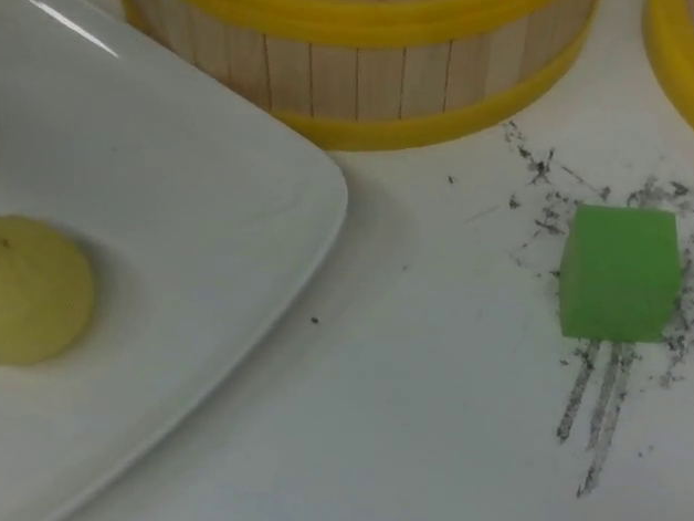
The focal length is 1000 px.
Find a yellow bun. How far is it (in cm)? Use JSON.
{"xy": [9, 281], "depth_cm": 33.1}
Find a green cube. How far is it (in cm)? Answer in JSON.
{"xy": [618, 281], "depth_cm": 34.7}
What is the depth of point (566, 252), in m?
0.376
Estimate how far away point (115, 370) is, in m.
0.359
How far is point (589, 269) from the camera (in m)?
0.348
